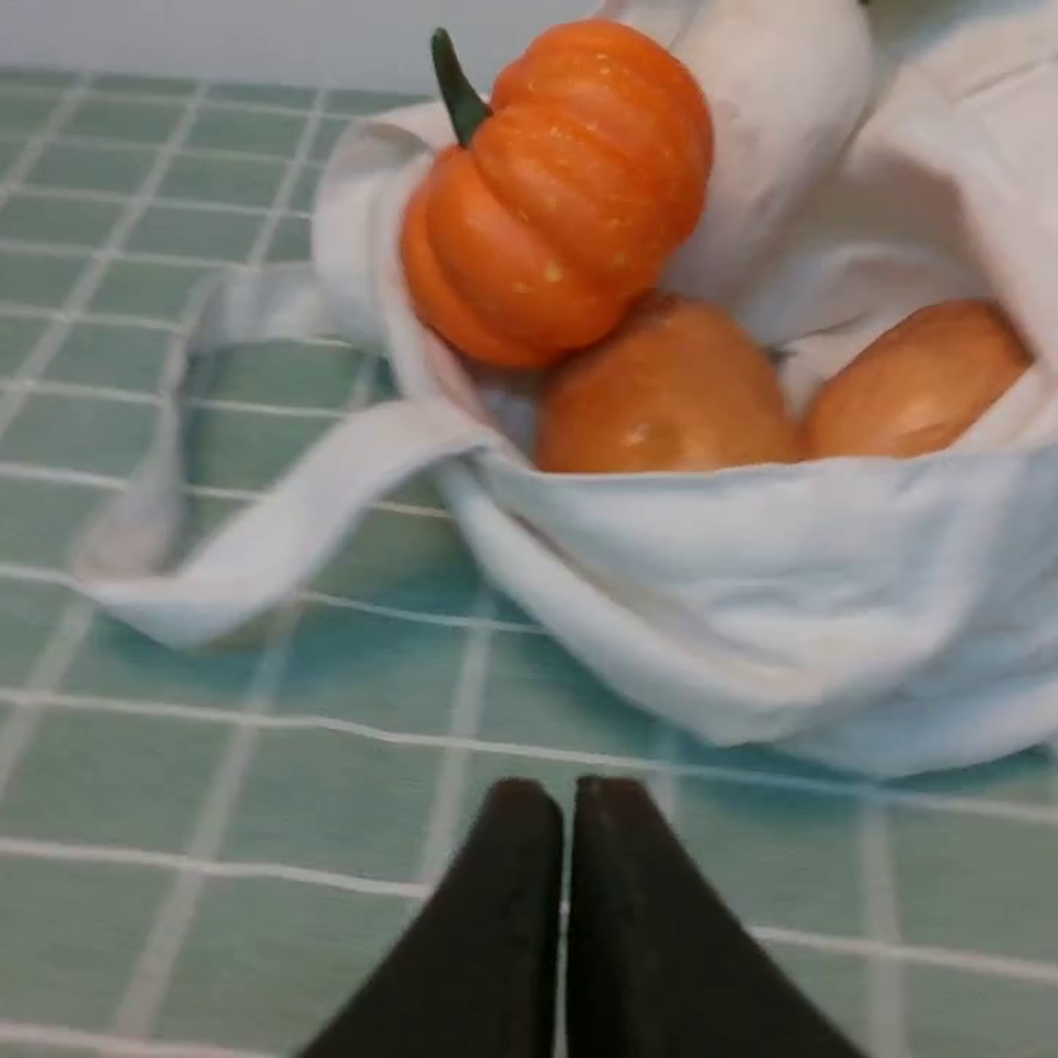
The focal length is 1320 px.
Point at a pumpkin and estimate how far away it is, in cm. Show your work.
Location: (556, 207)
Edges: (427, 172), (700, 218)
Apparent size = sqrt((700 - 427)**2 + (218 - 172)**2) = 277 px
Actual size ~ 6.5 cm
Depth = focal length * actual size / apparent size = 1320 * 6.5 / 277 = 31.0 cm
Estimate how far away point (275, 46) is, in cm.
51.6
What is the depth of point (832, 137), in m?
0.34
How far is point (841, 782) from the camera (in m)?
0.30
